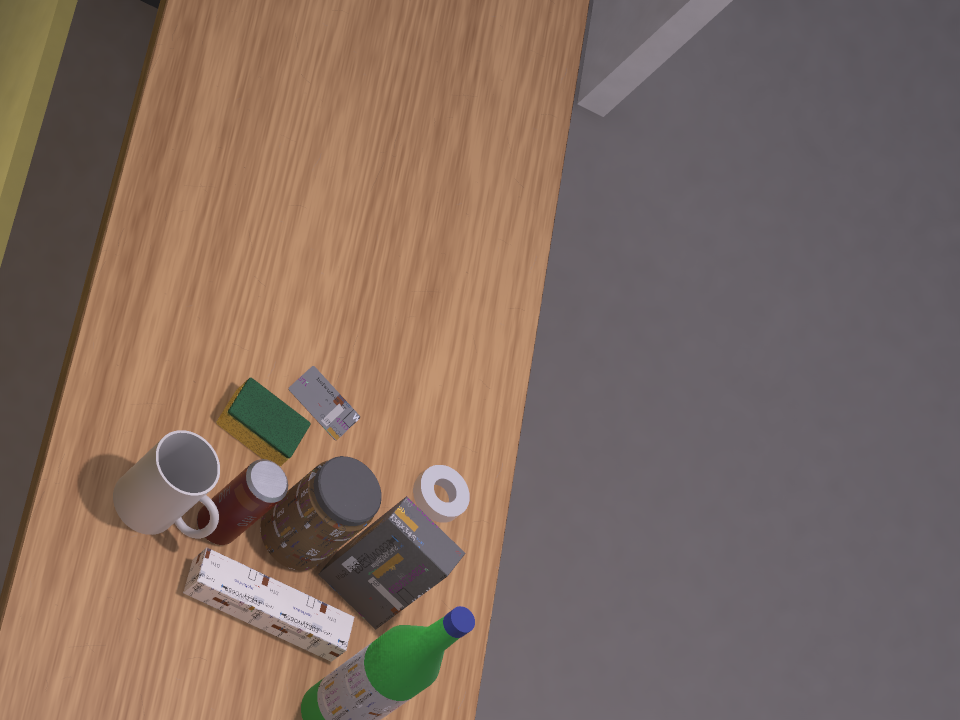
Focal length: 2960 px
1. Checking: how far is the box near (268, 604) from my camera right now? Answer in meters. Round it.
3.4 m
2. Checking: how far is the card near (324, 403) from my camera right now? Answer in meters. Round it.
3.6 m
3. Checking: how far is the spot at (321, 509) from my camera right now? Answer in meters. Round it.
3.3 m
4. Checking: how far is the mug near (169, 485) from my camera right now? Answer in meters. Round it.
3.3 m
